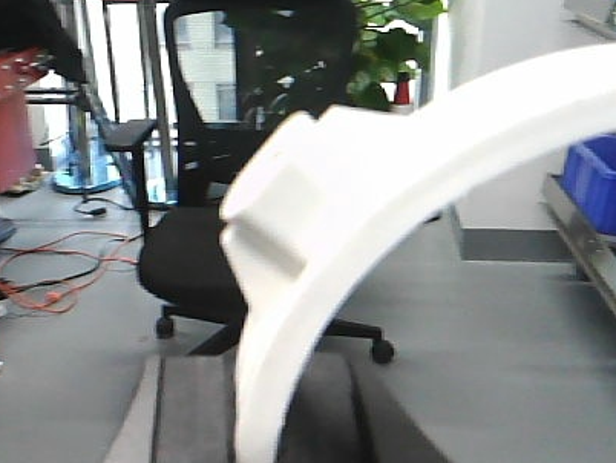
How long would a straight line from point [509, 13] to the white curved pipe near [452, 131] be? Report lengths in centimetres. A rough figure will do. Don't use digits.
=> two hundred sixteen centimetres
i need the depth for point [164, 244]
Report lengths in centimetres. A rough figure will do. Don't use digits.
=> one hundred seventy centimetres
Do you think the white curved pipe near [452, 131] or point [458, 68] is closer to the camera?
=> the white curved pipe near [452, 131]
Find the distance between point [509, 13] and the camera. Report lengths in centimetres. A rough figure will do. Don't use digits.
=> two hundred nine centimetres
